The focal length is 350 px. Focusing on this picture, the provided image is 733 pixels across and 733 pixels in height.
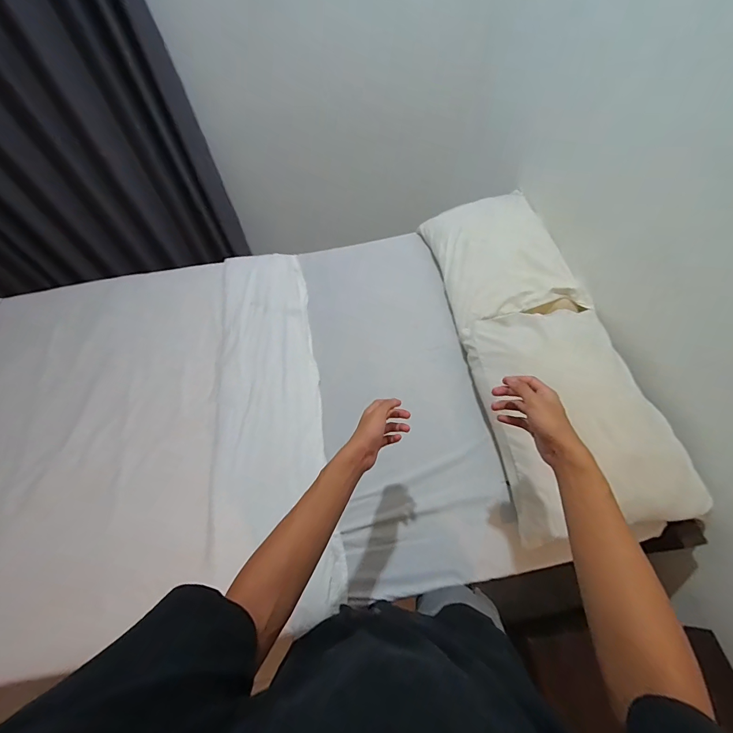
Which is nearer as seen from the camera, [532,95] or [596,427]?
[596,427]

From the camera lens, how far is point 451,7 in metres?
1.131

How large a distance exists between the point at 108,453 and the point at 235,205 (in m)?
1.223

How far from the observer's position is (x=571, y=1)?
1070mm

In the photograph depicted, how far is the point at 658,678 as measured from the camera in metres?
0.317

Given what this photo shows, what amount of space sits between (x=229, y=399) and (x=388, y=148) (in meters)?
1.060

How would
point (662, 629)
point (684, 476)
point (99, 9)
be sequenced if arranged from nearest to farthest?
point (662, 629), point (684, 476), point (99, 9)

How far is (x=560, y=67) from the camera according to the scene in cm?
115.6

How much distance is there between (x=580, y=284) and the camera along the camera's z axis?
3.593ft

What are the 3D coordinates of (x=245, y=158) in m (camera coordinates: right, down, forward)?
(-0.518, -0.886, 1.492)

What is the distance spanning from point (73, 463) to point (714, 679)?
5.288ft

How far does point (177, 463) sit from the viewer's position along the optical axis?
3.314 ft

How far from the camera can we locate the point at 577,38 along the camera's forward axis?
3.626 feet

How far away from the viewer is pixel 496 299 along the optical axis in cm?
104.6

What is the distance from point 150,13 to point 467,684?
69.34 inches

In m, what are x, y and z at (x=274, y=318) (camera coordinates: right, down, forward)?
(-0.308, -0.161, 1.172)

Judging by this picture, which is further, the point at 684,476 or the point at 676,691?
the point at 684,476

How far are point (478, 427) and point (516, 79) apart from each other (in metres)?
1.211

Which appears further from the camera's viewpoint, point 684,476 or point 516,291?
point 516,291

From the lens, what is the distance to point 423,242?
139.9 cm

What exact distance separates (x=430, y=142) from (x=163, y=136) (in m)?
1.019

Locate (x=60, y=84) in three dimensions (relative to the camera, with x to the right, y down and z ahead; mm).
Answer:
(-991, -912, 1132)

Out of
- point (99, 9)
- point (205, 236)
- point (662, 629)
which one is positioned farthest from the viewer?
point (205, 236)
